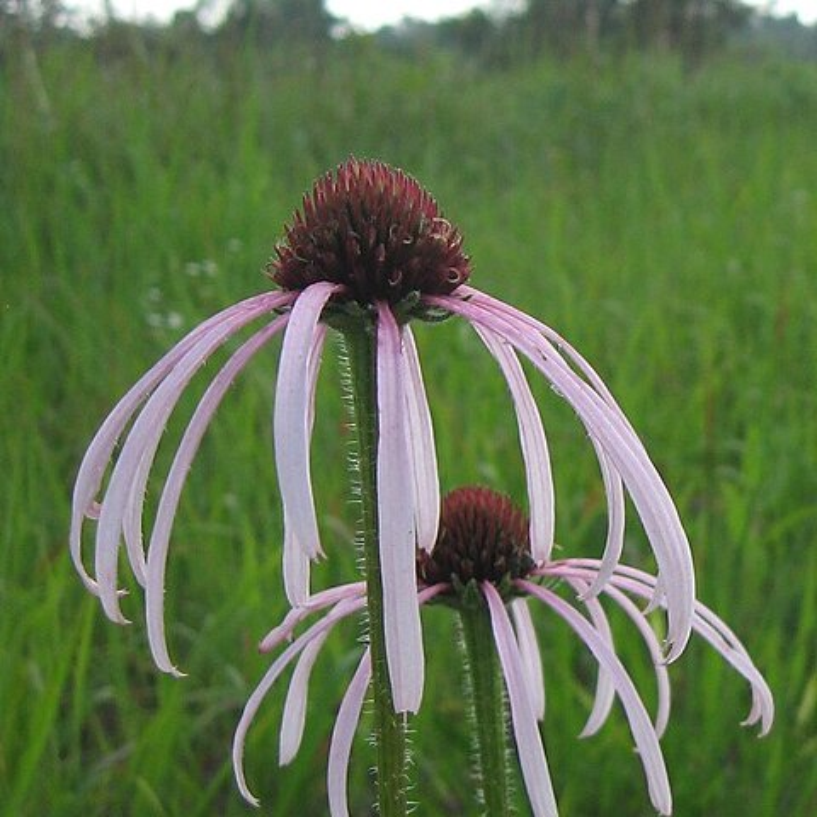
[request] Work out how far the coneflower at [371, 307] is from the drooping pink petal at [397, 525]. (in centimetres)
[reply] 5 cm
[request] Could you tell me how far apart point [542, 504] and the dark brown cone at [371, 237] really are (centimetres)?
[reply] 5 cm
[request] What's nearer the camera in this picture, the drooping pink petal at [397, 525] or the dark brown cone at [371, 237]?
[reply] The drooping pink petal
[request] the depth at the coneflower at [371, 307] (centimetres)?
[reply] 28 cm
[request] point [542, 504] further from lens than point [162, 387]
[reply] Yep
